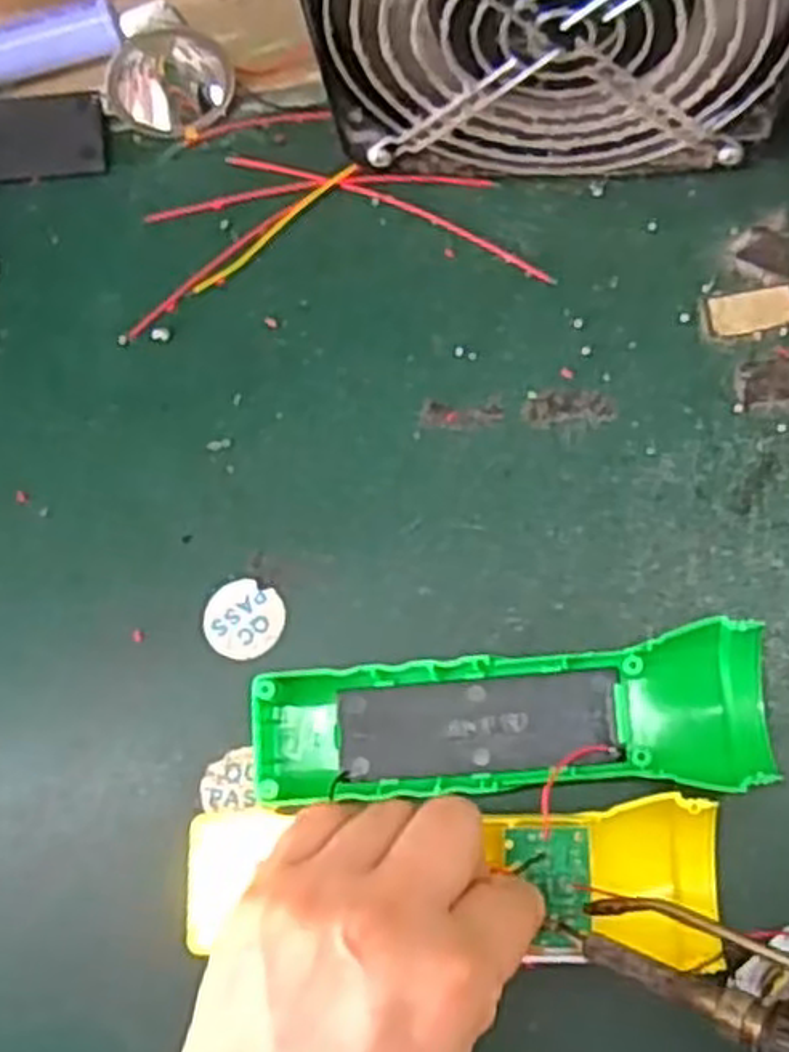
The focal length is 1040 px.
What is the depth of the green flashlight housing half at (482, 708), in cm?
33.4
